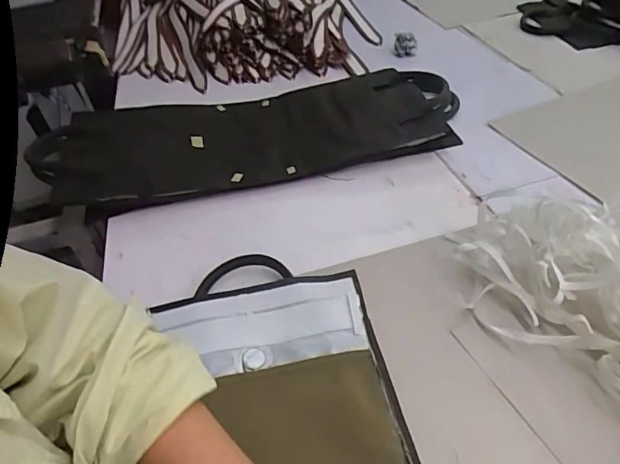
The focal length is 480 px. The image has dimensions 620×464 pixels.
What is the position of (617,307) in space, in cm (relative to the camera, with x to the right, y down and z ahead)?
(26.2, 6.5, 40.8)

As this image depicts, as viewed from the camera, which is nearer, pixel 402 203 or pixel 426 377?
pixel 426 377

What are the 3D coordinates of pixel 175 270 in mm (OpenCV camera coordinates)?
(-157, 45, 561)

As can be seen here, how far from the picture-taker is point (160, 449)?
0.312 meters

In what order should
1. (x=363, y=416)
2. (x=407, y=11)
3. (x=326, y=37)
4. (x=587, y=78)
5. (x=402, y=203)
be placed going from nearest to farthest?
(x=363, y=416) → (x=402, y=203) → (x=587, y=78) → (x=326, y=37) → (x=407, y=11)

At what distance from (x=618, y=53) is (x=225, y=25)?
75.4cm

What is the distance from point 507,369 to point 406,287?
13.1 cm

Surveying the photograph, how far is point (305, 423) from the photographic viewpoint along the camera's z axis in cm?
39.2

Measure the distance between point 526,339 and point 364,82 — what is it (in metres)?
0.537

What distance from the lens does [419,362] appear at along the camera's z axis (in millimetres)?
438

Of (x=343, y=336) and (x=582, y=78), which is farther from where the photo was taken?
(x=582, y=78)

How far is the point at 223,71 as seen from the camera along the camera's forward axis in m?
0.936

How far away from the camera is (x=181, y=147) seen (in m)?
0.717

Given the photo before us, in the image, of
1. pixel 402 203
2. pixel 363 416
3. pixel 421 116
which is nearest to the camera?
pixel 363 416

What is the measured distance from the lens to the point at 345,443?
37.8cm

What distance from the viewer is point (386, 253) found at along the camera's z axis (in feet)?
1.795

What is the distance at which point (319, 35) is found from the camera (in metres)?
0.945

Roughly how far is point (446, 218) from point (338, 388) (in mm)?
260

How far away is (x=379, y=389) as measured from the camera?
0.409 metres

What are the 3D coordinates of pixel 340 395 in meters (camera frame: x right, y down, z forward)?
(0.026, 0.139, 0.405)

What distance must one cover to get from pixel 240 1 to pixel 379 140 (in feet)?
2.202

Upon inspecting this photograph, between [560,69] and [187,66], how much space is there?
0.700 meters

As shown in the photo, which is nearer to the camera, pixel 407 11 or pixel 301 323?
pixel 301 323
